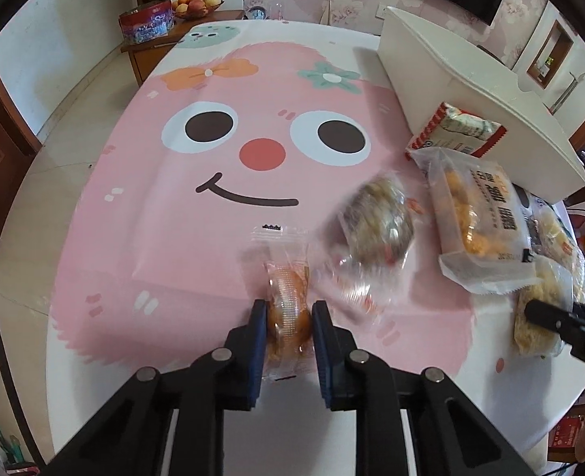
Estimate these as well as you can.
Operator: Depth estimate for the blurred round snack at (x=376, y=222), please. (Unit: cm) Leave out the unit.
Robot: 12.3
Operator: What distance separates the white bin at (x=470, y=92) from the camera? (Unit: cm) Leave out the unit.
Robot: 12.6
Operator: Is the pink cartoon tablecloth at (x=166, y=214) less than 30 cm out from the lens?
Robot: yep
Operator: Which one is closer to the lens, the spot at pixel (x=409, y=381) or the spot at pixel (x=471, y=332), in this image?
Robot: spot at pixel (x=409, y=381)
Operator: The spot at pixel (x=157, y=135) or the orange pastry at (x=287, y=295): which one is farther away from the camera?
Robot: spot at pixel (x=157, y=135)
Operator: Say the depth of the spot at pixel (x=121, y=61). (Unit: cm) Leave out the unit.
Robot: 140.5
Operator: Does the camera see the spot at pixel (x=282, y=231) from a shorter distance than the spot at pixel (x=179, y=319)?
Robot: nope
